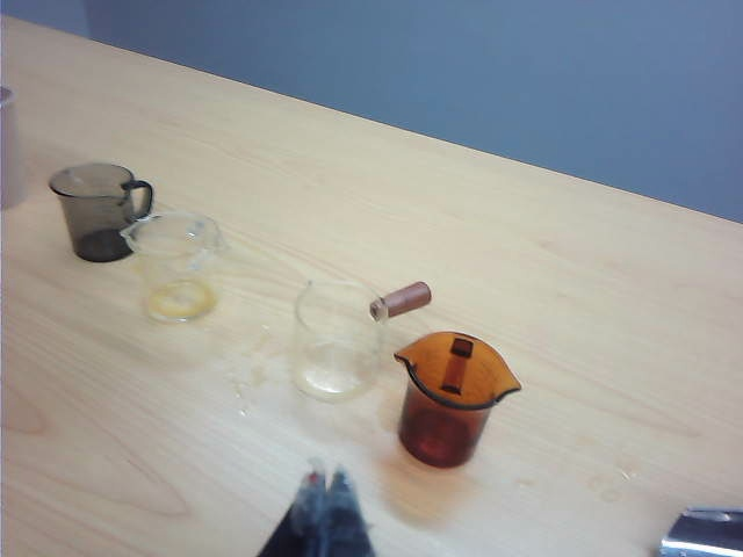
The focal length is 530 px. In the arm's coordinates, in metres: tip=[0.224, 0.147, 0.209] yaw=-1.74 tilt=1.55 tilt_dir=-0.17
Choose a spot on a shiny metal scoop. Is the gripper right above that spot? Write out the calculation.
Shiny metal scoop: pixel (708, 530)
Spot straight below the gripper: below the image
Offset right in the image ≈ 0.198 m
Offset up in the image ≈ 0.102 m
Image right, in the arm's axes = (cos(yaw), sin(yaw)) = (cos(-1.74), sin(-1.74)) = (-0.168, -0.986)
Image up, in the arm's axes = (-sin(yaw), cos(yaw)) = (0.986, -0.168)
Move = offset right × image right + offset up × image up = 0.198 × (-0.168, -0.986) + 0.102 × (0.986, -0.168) = (0.067, -0.212) m
Target = tip + move = (0.224, 0.147) + (0.067, -0.212) = (0.291, -0.065) m
Length of the move = √(0.067² + (-0.212)²) = 0.222 m
Lined up (within 0.02 m)? 0.222 ≥ 0.02, so no
